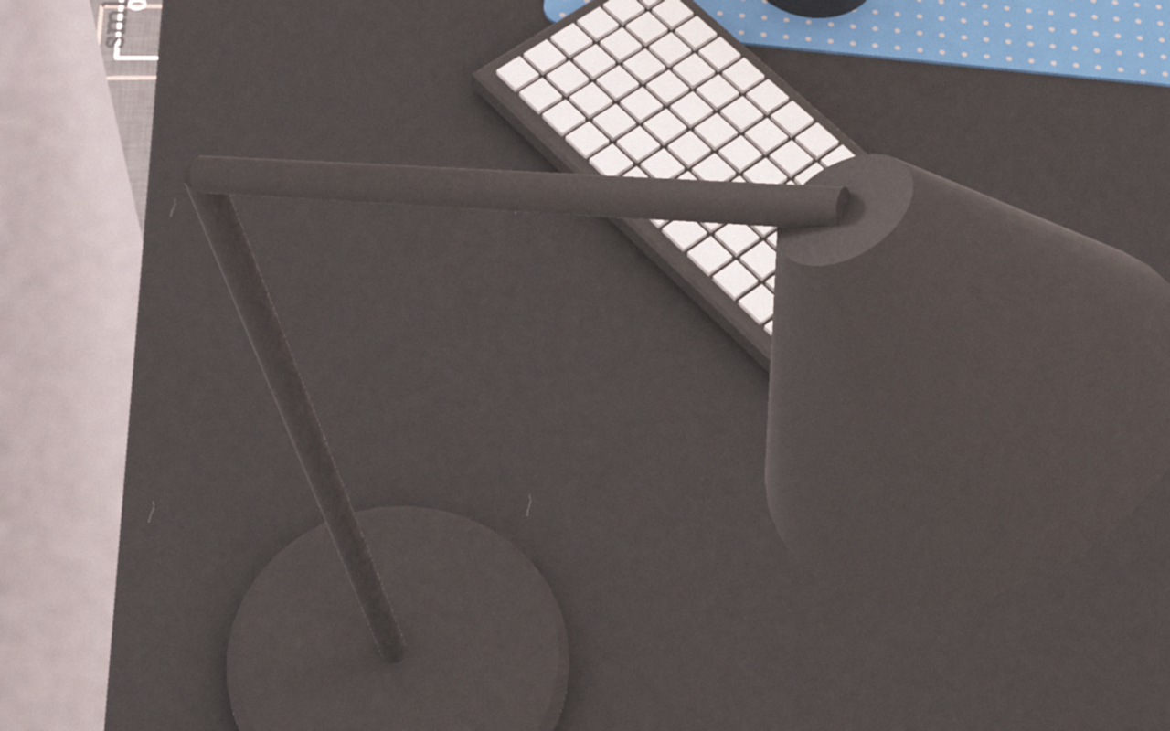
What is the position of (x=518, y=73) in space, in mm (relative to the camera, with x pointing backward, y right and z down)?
(-1085, -35, -156)

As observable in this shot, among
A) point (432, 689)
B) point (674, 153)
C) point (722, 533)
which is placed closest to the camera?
point (432, 689)

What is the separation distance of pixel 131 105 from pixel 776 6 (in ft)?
3.48

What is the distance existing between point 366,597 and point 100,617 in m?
0.84

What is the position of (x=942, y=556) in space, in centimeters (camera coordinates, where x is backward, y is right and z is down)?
(-55.3, 9.7, 5.2)

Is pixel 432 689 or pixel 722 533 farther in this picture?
pixel 722 533

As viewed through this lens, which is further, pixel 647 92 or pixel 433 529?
pixel 647 92

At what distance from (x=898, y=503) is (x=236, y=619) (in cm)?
44.2

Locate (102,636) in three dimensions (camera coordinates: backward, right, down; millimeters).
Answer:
(-1641, -390, 219)

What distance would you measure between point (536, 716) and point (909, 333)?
16.09 inches

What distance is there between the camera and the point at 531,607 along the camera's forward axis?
36.25 inches

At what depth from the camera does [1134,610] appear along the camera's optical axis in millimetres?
957

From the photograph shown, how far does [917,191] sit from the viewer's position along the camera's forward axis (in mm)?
535

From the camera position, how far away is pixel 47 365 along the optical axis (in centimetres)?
142.3

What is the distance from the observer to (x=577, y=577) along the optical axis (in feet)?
3.12

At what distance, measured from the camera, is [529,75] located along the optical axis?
3.558 ft

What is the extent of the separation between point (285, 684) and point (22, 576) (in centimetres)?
49.2

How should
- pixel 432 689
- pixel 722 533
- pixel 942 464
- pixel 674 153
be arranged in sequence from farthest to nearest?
1. pixel 674 153
2. pixel 722 533
3. pixel 432 689
4. pixel 942 464

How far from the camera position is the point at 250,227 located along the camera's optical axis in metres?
1.04

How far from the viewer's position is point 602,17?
3.639ft

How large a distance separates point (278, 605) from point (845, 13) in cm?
47.7

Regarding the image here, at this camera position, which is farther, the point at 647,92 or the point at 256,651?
the point at 647,92

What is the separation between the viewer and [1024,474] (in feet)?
1.78
